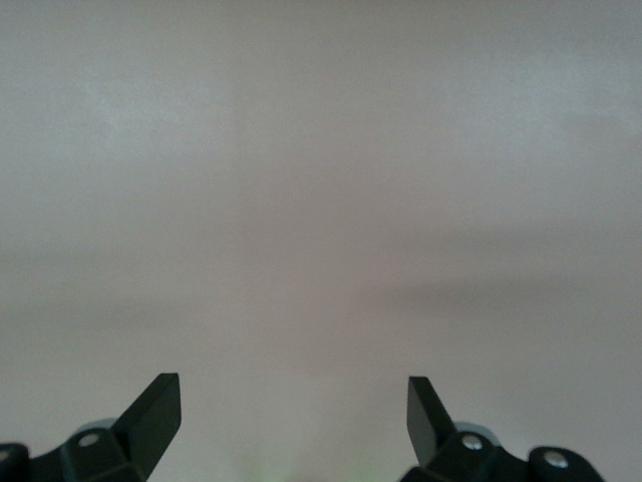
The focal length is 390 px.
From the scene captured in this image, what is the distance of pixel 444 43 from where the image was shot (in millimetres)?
520

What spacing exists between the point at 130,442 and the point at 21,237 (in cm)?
60.0

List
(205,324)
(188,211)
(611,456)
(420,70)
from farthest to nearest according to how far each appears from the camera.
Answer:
(611,456), (205,324), (188,211), (420,70)

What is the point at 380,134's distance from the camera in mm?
544

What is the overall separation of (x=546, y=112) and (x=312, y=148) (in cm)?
33.3

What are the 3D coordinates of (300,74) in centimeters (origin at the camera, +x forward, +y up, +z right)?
(52.5, 22.8, -3.1)

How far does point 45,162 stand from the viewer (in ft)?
1.783

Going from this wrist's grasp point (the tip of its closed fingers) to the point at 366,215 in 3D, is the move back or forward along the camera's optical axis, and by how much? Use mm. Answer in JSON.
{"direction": "forward", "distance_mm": 405}

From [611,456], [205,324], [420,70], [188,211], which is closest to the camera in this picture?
[420,70]

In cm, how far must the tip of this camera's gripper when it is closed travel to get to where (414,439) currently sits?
5.2

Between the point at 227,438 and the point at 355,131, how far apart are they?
53.8 centimetres

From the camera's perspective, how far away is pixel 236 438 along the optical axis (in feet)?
2.130

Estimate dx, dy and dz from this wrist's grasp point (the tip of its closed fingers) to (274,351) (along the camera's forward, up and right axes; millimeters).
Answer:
(452, -114, -67)

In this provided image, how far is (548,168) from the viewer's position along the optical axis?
560mm

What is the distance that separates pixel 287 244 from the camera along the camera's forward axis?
0.577m

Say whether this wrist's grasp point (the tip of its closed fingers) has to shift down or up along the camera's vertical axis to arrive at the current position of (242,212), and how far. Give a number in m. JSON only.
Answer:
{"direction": "up", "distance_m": 0.104}

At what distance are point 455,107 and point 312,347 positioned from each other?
41.5 centimetres

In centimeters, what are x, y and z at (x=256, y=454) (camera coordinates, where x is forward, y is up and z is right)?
(65.7, -36.0, -11.5)

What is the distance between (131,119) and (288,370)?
43.8 cm

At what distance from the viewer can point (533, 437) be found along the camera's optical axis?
65.9 cm

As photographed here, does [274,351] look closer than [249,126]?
No

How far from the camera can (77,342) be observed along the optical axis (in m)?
0.605

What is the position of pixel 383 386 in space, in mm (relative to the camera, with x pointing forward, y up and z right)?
(633, -234, 98)

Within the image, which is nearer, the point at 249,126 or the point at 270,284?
the point at 249,126

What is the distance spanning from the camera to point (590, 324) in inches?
24.25

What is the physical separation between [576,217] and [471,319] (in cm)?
21.8
